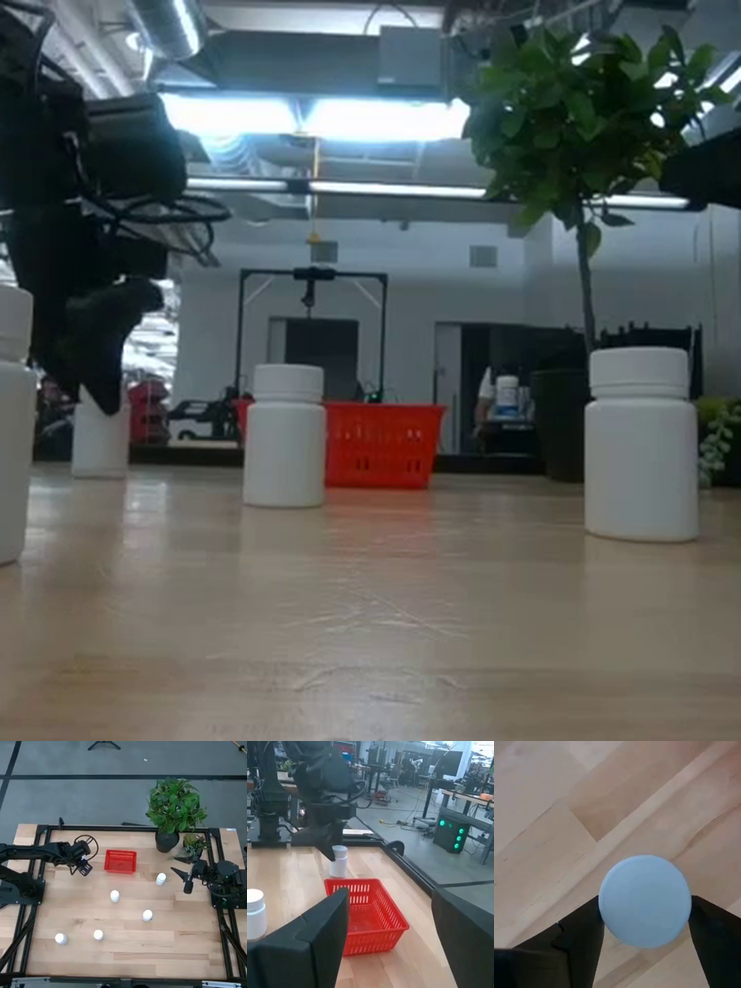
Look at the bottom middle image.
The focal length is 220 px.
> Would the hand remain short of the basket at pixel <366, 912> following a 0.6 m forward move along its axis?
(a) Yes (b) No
b
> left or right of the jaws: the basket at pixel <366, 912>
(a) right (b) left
b
